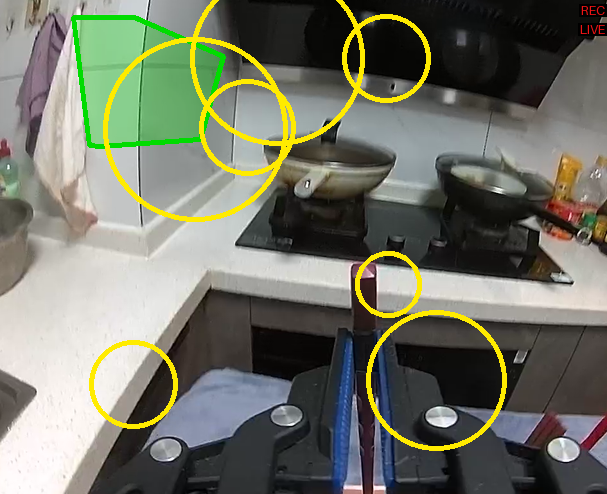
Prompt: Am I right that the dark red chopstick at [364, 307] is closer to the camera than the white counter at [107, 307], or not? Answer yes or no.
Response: yes

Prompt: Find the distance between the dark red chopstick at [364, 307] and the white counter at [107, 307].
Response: 57.4 cm

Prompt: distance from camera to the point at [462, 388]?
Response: 78.6 cm

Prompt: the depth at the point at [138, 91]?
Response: 61.7 cm

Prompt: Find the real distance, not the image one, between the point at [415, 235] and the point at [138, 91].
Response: 69.8 cm

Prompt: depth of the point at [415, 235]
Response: 93.6 cm

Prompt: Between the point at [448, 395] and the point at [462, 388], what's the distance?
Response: 3.6 cm

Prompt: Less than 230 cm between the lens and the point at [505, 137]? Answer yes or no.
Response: yes

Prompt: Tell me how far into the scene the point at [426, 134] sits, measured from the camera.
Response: 112.7 cm

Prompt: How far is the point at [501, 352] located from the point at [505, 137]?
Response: 70.7 cm

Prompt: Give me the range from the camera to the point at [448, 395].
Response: 79.8 cm

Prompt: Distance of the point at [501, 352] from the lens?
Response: 73.6 cm

